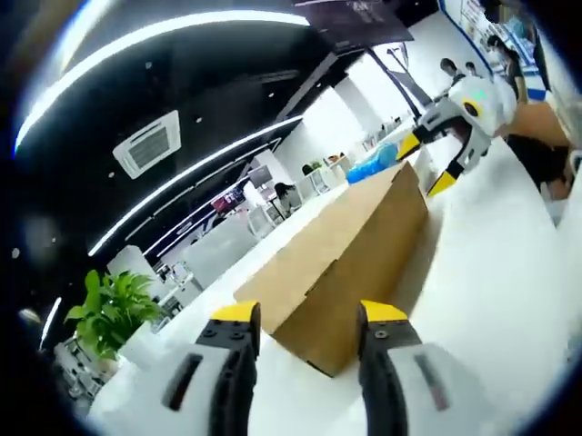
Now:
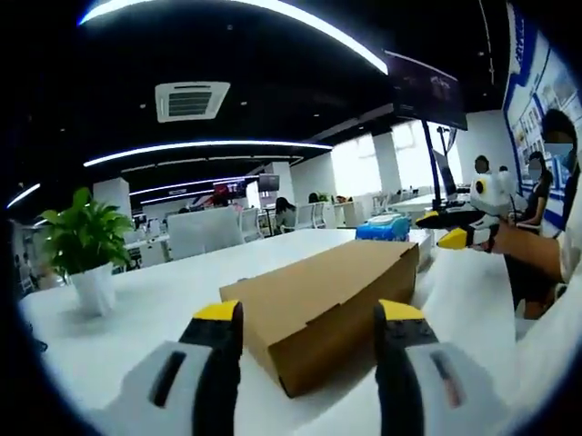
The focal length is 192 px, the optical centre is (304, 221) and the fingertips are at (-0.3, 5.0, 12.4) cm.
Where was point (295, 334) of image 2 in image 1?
[299, 308]
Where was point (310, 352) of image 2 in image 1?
[328, 321]
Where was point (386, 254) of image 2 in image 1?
[379, 186]
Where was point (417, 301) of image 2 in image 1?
[434, 224]
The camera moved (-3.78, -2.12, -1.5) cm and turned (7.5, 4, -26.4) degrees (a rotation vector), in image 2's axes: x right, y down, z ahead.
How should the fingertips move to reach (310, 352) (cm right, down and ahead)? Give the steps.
Match in image 1: (328, 321)
Lens distortion: large, but it has little effect on this depth
With the camera's turn undone = (328, 321) rotated by (-7.5, -4, 26.4) degrees = (259, 352)
Parallax in x = 259 - 310 = -51 px
Pixels from centre = 259 - 304 = -45 px
Depth = (focal length × move right - pixels from centre × move ahead) / parallax = (192 × (-3.78) - (-45) × (-1.5)) / (-51) = (-725.76 - 67.5) / (-51) = -793.26 / (-51) = 15.6 cm
Right of the camera ≈ 0.6 cm
Down from the camera ≈ 12.9 cm
Offset = (right, down, depth) - fingertips = (0.6, 12.9, 15.6) - (-0.3, 5.0, 12.4) = (0.9, 7.9, 3.2) cm
Between the fingers? no
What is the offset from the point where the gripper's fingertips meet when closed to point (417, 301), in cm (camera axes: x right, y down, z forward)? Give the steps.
Match in image 1: (434, 224)
Lens distortion: too large to triangulate
Estimated depth ≈ 27.3 cm
Right of the camera ≈ 19.9 cm
Down from the camera ≈ 14.1 cm
Offset = (right, down, depth) - fingertips = (19.9, 14.1, 27.3) - (-0.3, 5.0, 12.4) = (20.2, 9.1, 14.9) cm
Between the fingers? no
